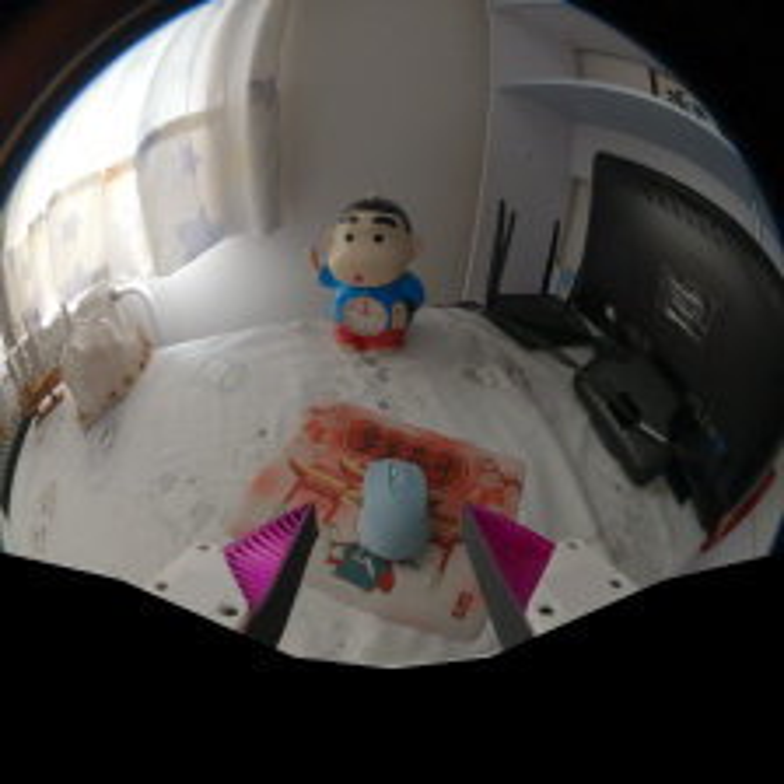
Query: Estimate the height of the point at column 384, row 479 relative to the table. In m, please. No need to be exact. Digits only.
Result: 0.04
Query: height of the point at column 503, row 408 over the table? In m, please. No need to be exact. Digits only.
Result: 0.00
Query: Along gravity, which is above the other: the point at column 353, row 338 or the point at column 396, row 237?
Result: point at column 396, row 237
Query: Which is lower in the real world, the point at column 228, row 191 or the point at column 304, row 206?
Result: point at column 304, row 206
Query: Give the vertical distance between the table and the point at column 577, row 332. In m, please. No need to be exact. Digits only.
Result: 0.03
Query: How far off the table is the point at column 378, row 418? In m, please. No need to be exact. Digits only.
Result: 0.00
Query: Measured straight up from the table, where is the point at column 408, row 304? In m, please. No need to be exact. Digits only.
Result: 0.08
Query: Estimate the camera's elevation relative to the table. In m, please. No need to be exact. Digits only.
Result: 0.28
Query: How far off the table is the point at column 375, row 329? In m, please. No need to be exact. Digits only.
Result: 0.04
